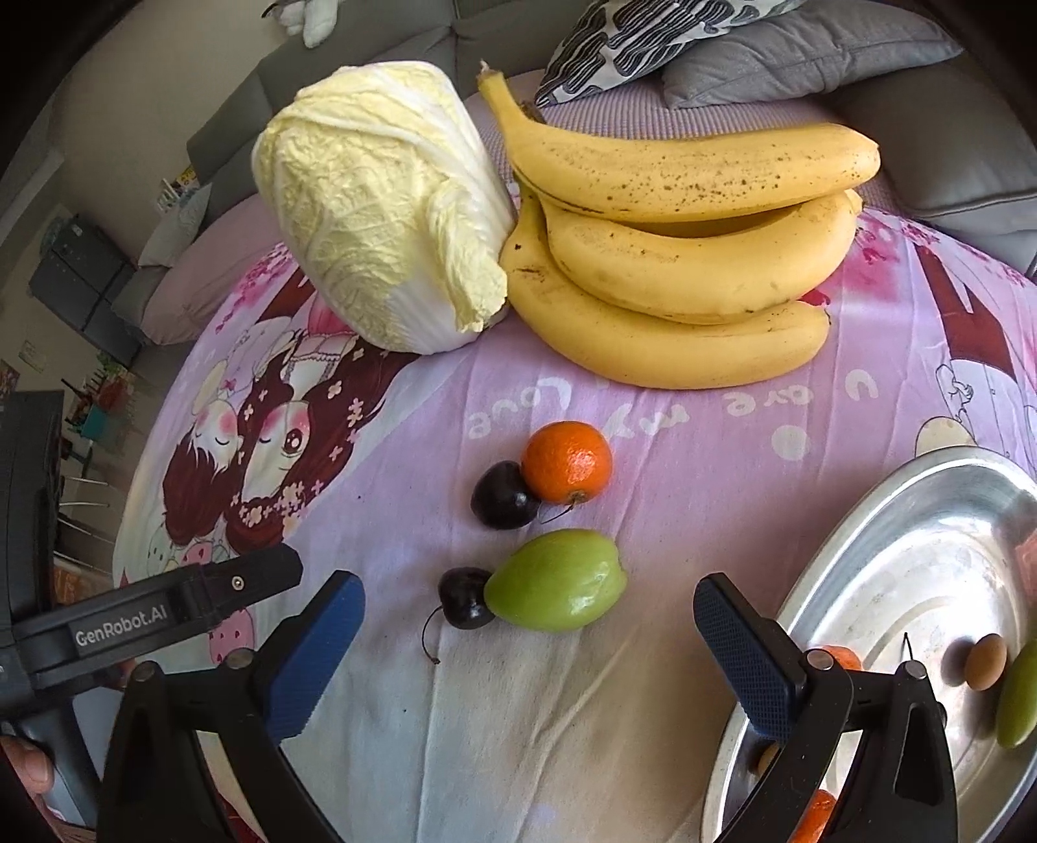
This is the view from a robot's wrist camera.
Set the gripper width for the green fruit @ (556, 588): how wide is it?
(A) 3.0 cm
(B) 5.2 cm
(B) 5.2 cm
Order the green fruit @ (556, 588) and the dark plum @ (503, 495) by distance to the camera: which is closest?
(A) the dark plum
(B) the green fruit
(B) the green fruit
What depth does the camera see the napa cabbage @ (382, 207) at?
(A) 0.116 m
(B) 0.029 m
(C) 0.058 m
(A) 0.116 m
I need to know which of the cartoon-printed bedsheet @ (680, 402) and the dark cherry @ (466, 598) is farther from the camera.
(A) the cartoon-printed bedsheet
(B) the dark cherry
(A) the cartoon-printed bedsheet
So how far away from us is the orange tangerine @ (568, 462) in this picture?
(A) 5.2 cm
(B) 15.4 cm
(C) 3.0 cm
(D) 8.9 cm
(B) 15.4 cm
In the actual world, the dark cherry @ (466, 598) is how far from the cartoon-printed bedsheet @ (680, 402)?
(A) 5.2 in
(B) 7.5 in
(A) 5.2 in
